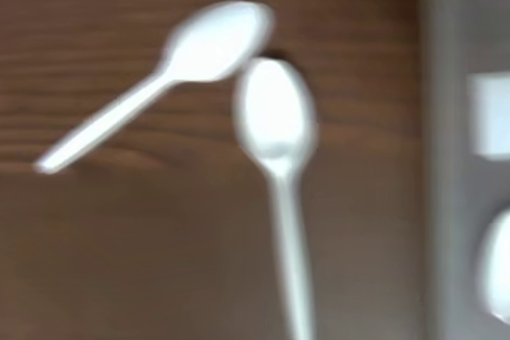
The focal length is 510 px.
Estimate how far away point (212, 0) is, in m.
0.300
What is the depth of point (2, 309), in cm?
33.1
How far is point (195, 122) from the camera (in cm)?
30.6
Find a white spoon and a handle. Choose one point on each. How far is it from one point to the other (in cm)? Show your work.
White spoon: pixel (220, 38), depth ≈ 30.1 cm
Handle: pixel (117, 113), depth ≈ 31.3 cm
Offset across the image ≈ 7.8 cm
Depth offset = 31.3 - 30.1 = 1.2 cm
Distance = √(offset across the image² + depth offset²) = √(7.8² + 1.2²) = 7.9 cm
